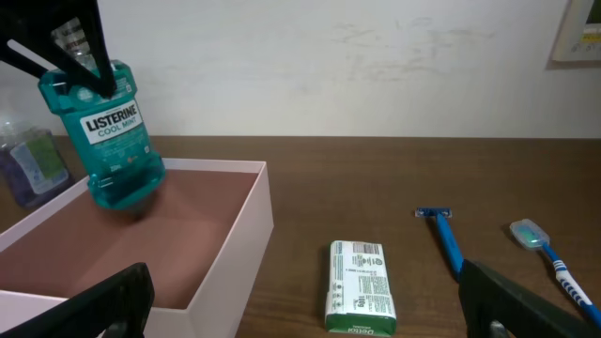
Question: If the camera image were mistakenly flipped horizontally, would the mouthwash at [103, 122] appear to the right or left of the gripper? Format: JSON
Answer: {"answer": "right"}

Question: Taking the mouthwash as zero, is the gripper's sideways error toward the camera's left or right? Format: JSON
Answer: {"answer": "right"}

